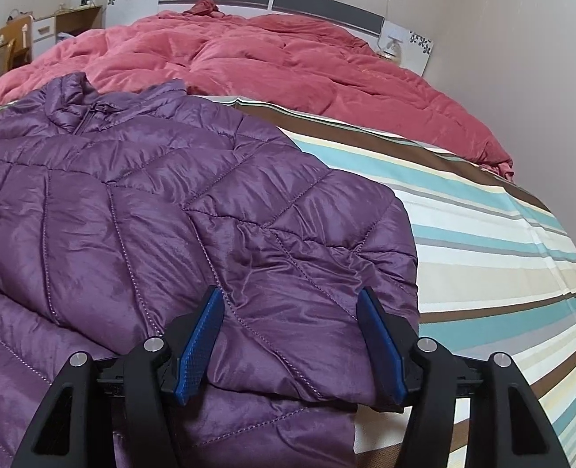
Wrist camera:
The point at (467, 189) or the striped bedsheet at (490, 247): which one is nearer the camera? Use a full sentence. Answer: Checking the point at (467, 189) against the striped bedsheet at (490, 247), the one with less depth is the striped bedsheet at (490, 247).
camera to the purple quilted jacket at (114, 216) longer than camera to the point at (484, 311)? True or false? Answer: false
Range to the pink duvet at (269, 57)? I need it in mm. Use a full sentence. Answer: From the viewpoint of this photo, the pink duvet at (269, 57) is 580 mm away.
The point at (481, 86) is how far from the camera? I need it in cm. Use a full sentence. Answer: From the lens, the point at (481, 86) is about 128.5 cm away.
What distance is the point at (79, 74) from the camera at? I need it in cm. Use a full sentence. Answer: From the lens, the point at (79, 74) is about 21.4 cm away.
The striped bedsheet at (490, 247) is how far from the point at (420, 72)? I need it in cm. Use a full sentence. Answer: A string stretched from the point at (420, 72) to the striped bedsheet at (490, 247) would measure 239.1 cm.
